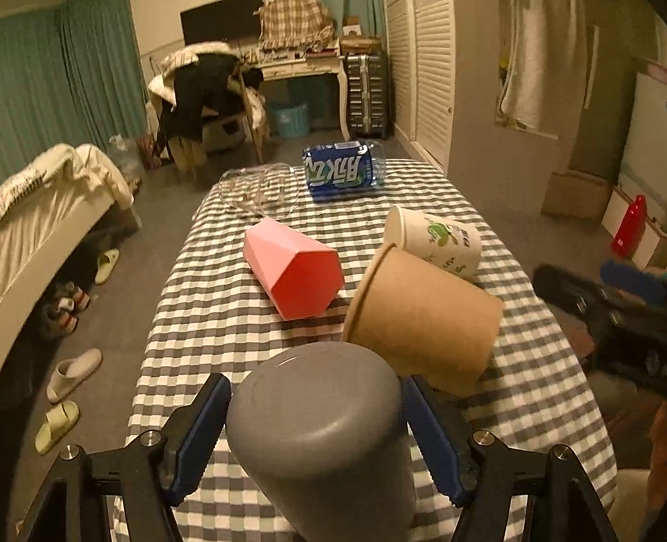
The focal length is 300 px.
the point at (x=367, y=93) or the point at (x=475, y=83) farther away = The point at (x=367, y=93).
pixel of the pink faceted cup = (x=292, y=275)
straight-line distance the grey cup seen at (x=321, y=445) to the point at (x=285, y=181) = 419mm.
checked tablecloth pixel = (x=209, y=319)
